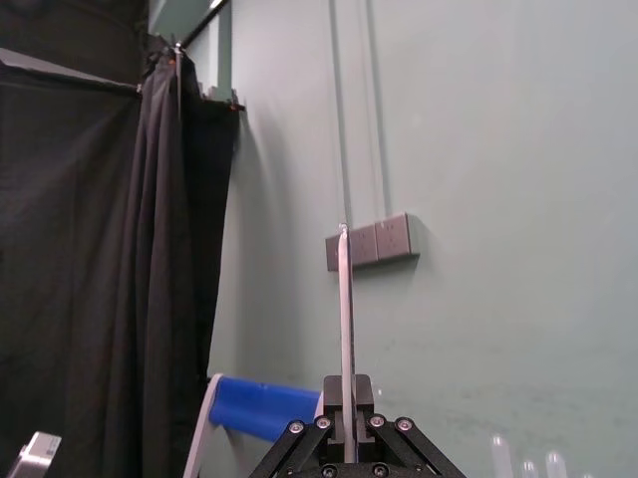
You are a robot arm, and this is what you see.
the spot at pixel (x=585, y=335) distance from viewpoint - 0.588 m
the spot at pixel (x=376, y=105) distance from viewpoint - 0.967 m
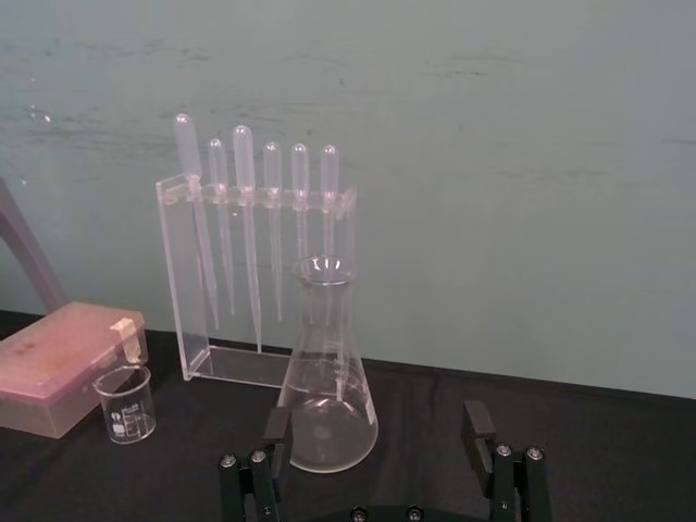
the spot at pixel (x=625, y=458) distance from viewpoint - 0.338 m
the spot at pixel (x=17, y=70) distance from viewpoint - 0.676 m
